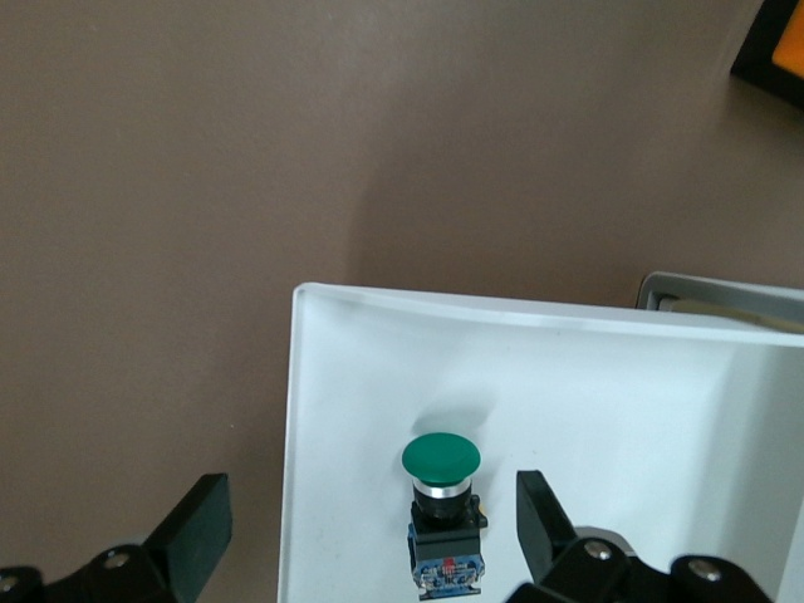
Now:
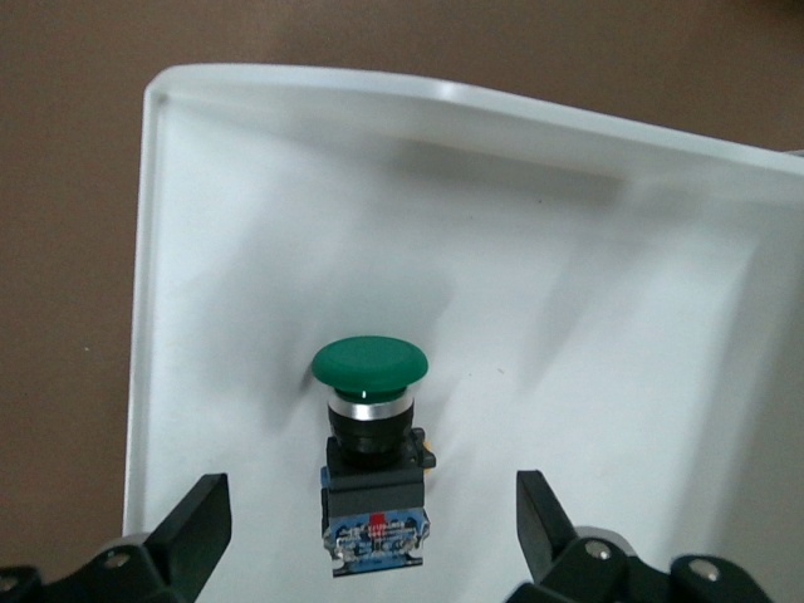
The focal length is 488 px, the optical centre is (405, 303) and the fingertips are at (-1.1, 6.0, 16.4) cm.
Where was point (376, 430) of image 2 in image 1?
[446, 504]
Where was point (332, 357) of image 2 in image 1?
[414, 453]
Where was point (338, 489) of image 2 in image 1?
[421, 542]
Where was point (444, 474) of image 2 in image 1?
[494, 527]
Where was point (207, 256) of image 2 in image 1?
[331, 386]
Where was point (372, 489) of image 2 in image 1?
[445, 542]
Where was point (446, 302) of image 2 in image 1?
[492, 408]
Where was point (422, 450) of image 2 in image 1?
[478, 513]
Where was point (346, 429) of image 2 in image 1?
[425, 502]
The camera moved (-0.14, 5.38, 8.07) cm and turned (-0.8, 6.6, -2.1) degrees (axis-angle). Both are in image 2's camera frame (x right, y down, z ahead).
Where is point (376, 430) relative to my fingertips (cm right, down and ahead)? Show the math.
Match in image 1: (446, 504)
Lens distortion: small
Without the rotation = (446, 504) rotated by (0.8, -6.6, 2.1) degrees = (382, 496)
Disparity in y = 496 - 430 = 66 px
Pixels from centre = 496 - 303 = 193 px
Depth = (focal length × move down - pixels from centre × move ahead) / disparity = (488 × 5.38 - 193 × 8.07) / 66 = (2625.44 - 1557.51) / 66 = 1067.93 / 66 = 16.2 cm
Right of the camera = (x - centre x) × depth / focal length = (376 - 405) × 16.2 / 488 = -1.0 cm
Down from the camera = (y - centre y) × depth / focal length = (430 - 303) × 16.2 / 488 = 4.2 cm
From the fingertips = (right, down, depth) - fingertips = (-1.0, 4.2, 16.2) - (-1.1, 6.0, 16.4) = (0.1, -1.8, -0.2) cm
Between the fingers? maybe
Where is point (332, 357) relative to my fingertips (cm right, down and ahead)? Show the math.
Match in image 1: (414, 453)
Lens distortion: small
Without the rotation = (414, 453) rotated by (0.8, -6.6, 2.1) degrees = (352, 446)
Disparity in y = 446 - 357 = 89 px
Pixels from centre = 446 - 303 = 143 px
Depth = (focal length × move down - pixels from centre × move ahead) / disparity = (488 × 5.38 - 143 × 8.07) / 89 = (2625.44 - 1154.01) / 89 = 1471.43 / 89 = 16.5 cm
Right of the camera = (x - centre x) × depth / focal length = (332 - 405) × 16.5 / 488 = -2.5 cm
Down from the camera = (y - centre y) × depth / focal length = (357 - 303) × 16.5 / 488 = 1.8 cm
From the fingertips = (right, down, depth) - fingertips = (-2.5, 1.8, 16.5) - (-1.1, 6.0, 16.4) = (-1.4, -4.2, 0.1) cm
Between the fingers? no
